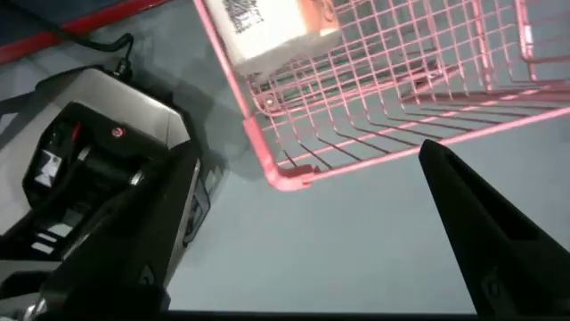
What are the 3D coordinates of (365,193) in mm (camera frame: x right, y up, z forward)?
(299, -122, 1043)

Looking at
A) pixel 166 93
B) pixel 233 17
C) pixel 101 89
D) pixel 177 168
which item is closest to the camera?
pixel 177 168

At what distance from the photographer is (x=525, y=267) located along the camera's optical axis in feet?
0.23

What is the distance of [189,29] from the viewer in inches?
34.87

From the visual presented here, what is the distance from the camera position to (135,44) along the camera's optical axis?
89.5 centimetres

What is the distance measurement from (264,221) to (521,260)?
103.6cm

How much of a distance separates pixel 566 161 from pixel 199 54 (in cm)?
133.2

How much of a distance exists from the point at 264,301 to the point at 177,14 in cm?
109.2

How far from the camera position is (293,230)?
3.577ft

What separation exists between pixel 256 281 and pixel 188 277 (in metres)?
0.27

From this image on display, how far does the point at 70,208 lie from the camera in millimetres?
755

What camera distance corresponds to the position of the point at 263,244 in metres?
1.11

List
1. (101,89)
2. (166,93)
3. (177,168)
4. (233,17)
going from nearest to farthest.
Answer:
(177,168), (233,17), (101,89), (166,93)

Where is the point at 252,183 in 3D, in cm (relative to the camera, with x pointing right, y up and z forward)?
(-10.1, -8.4, 103.5)

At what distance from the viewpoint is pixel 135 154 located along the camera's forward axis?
0.77 m

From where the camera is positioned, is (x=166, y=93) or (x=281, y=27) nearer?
(x=281, y=27)

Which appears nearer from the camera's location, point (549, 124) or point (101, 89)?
point (101, 89)

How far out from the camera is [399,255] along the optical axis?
1124 mm

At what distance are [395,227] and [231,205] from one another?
0.61 m

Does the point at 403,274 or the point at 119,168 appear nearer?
the point at 119,168

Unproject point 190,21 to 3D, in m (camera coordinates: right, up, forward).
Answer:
(-0.272, 0.411, 0.879)

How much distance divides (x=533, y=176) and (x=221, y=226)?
1163mm

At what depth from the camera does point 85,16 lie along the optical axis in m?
0.79
